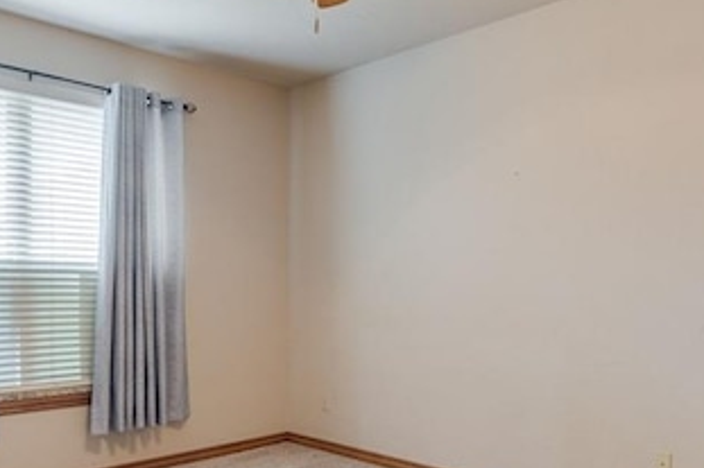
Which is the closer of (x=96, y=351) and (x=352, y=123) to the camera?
(x=96, y=351)

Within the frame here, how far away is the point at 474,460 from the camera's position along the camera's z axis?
3803 millimetres

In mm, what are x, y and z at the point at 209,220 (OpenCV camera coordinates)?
(-965, -85, 4586)

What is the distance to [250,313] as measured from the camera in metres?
4.78

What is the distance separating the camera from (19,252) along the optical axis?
3.69m

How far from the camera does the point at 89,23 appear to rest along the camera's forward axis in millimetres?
3866

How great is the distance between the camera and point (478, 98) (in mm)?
3936

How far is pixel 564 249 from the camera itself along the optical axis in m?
3.51

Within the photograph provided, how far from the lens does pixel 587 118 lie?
3.48 metres

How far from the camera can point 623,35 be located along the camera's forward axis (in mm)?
3362

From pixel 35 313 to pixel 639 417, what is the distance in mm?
3188

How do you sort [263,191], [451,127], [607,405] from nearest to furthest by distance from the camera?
[607,405] → [451,127] → [263,191]

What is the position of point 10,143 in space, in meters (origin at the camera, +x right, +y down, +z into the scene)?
(-1.85, -0.48, 3.68)

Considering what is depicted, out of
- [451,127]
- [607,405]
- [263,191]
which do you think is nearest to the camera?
[607,405]

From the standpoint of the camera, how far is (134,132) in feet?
13.4

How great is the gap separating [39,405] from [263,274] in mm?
1743

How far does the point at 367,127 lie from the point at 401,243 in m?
0.83

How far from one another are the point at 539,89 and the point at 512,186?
0.53 m

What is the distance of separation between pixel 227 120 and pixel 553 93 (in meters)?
2.21

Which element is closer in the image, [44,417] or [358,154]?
[44,417]

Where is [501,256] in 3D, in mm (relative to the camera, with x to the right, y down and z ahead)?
(821, 130, 3772)

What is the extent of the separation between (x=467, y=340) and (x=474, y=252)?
508 millimetres
